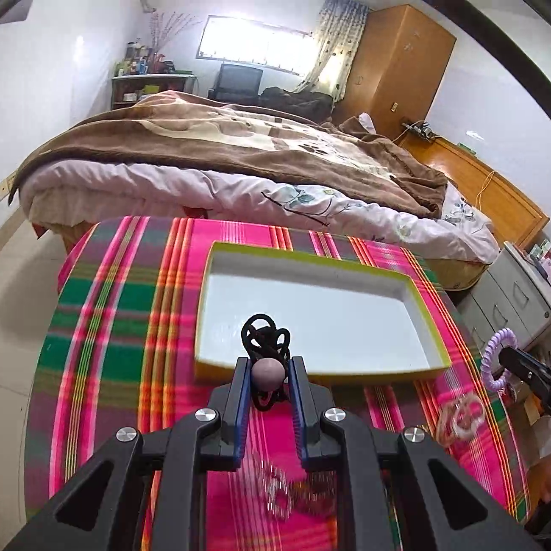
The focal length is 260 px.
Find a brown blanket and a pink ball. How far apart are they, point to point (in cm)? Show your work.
Brown blanket: pixel (174, 129), depth: about 71.4 cm
Pink ball: pixel (268, 374), depth: about 10.9 cm
Offset in the image plane: about 69.4 cm
Depth offset = 71.4 - 10.9 = 60.5 cm
Straight-line distance = sqrt(offset in the image plane^2 + depth offset^2) = sqrt(69.4^2 + 60.5^2) = 92.1 cm
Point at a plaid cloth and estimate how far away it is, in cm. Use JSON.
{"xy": [118, 352], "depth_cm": 20.0}
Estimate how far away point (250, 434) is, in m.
0.187
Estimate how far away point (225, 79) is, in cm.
183.7
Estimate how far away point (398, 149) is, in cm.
139.4
